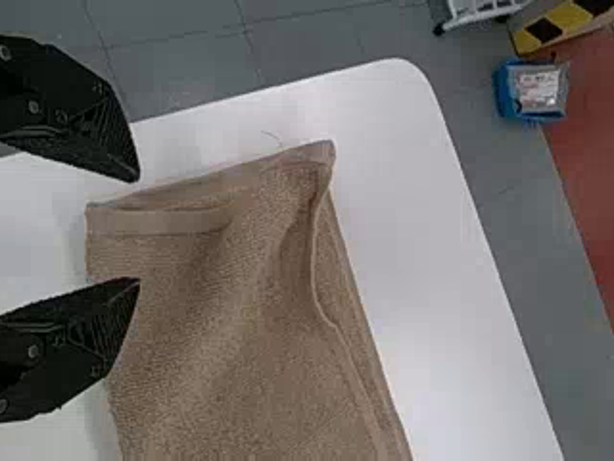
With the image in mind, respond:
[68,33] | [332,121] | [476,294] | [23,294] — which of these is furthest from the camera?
[68,33]

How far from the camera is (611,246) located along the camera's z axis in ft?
6.390

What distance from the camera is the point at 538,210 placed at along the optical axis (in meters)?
1.728

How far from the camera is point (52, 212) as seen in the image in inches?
8.64

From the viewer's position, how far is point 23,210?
21.3 cm

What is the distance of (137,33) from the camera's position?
1.061 meters

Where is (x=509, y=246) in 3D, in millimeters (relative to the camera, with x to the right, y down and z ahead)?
(769, 62, 1622)

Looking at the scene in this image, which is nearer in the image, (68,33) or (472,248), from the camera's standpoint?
(472,248)

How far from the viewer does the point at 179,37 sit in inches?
43.75

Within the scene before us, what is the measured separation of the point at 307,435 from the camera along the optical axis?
267mm

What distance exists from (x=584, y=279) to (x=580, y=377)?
1.328 feet

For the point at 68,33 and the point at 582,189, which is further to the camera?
the point at 582,189

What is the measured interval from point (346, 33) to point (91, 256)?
1.341 m

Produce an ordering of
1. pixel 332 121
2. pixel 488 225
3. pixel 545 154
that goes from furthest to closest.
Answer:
pixel 545 154 > pixel 488 225 > pixel 332 121

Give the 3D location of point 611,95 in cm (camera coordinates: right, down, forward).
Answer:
(148.4, -66.2, 209.5)

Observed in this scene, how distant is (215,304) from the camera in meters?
0.243

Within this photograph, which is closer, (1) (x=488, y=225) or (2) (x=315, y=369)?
(2) (x=315, y=369)

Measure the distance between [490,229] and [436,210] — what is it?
136.3cm

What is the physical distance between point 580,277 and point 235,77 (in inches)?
64.39

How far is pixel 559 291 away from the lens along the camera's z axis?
1.737 metres

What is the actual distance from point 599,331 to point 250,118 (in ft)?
6.835

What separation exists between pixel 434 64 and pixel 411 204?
1389mm

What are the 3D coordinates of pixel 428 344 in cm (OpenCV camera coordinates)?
(9.5, 9.0, 33.2)
